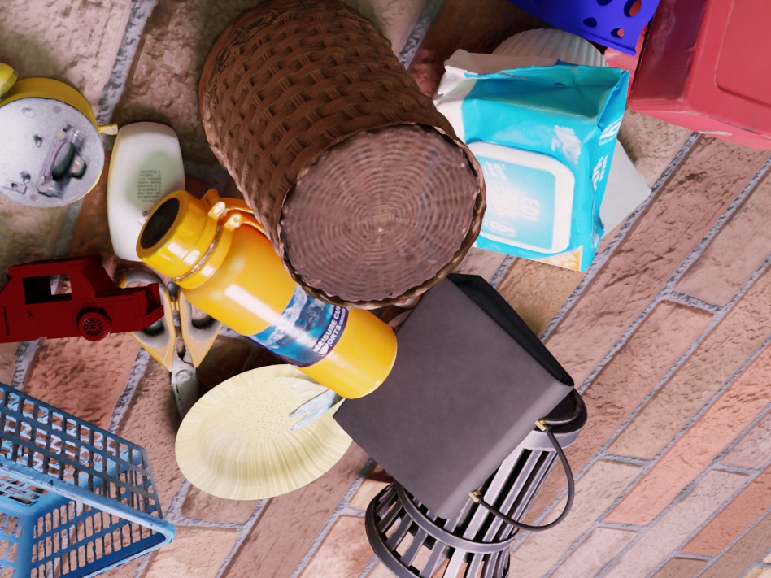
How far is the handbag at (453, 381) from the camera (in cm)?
63.8
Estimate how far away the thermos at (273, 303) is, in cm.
60.0
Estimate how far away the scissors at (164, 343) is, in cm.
69.3
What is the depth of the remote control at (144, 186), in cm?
57.9
